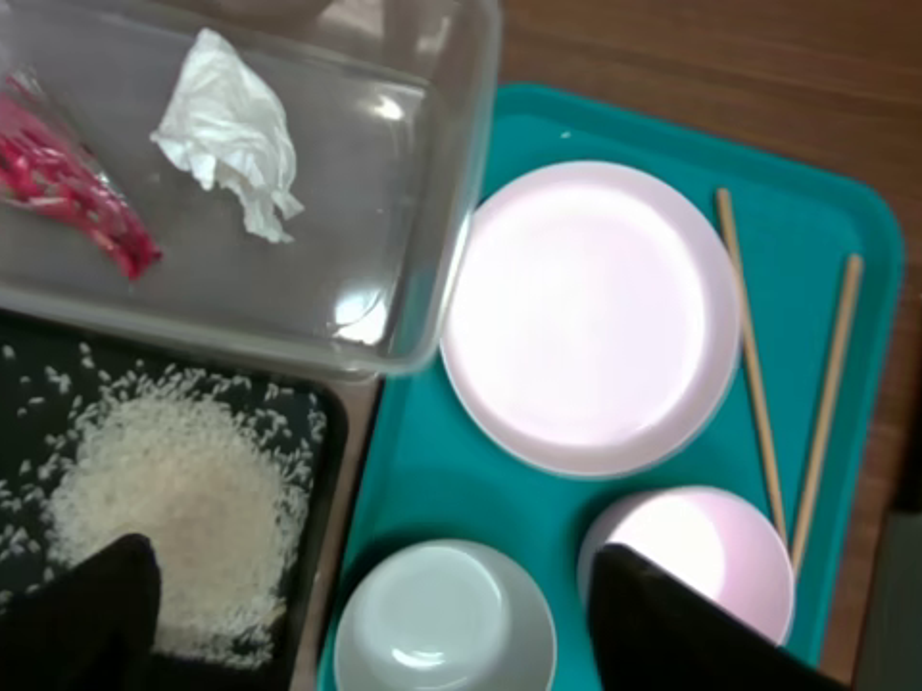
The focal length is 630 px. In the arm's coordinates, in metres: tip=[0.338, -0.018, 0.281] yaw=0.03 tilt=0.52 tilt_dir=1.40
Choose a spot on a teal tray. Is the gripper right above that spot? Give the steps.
Teal tray: at (448, 488)
Where the gripper would land: (322, 427)
Gap right in the image ≈ 0.077 m
Gap up in the image ≈ -0.036 m
Image right, in the arm's axes = (cos(yaw), sin(yaw)) = (cos(0.03), sin(0.03)) = (1.000, 0.030)
Image up, in the arm's axes = (-sin(yaw), cos(yaw)) = (-0.030, 1.000)
Move = gap right * image right + gap up * image up = 0.077 * (1.000, 0.030) + (-0.036) * (-0.030, 1.000) = (0.078, -0.034) m
New position = tip + move = (0.338, -0.018) + (0.078, -0.034) = (0.416, -0.052) m
Distance to move = sqrt(0.078^2 + (-0.034)^2) = 0.085 m
Lined up (within 0.02 m)? 0.085 >= 0.02, so no
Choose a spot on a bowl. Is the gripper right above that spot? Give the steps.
Bowl: at (444, 620)
Where the gripper would land: (322, 427)
Gap right in the image ≈ 0.075 m
Gap up in the image ≈ -0.115 m
Image right, in the arm's axes = (cos(yaw), sin(yaw)) = (cos(0.03), sin(0.03)) = (1.000, 0.030)
Image up, in the arm's axes = (-sin(yaw), cos(yaw)) = (-0.030, 1.000)
Move = gap right * image right + gap up * image up = 0.075 * (1.000, 0.030) + (-0.115) * (-0.030, 1.000) = (0.078, -0.113) m
New position = tip + move = (0.338, -0.018) + (0.078, -0.113) = (0.416, -0.131) m
Distance to move = sqrt(0.078^2 + (-0.113)^2) = 0.137 m
Lined up (within 0.02 m)? 0.137 >= 0.02, so no
